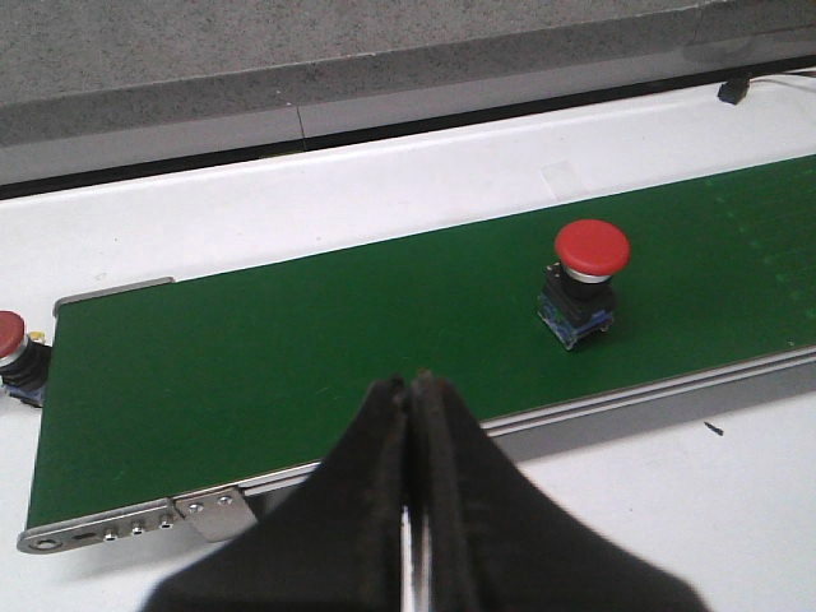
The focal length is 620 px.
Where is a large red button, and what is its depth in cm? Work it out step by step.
Position in the image: (590, 245)
Endpoints: (556, 247), (629, 247)
Span in pixels = 629 - 556 = 73 px
Physical span ≈ 3.7 cm
Depth = focal length × physical span / span in pixels = 620 × 3.7 / 73 = 31.4 cm
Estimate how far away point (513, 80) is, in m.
0.59
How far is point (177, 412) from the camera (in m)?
0.36
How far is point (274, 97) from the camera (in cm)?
54.3
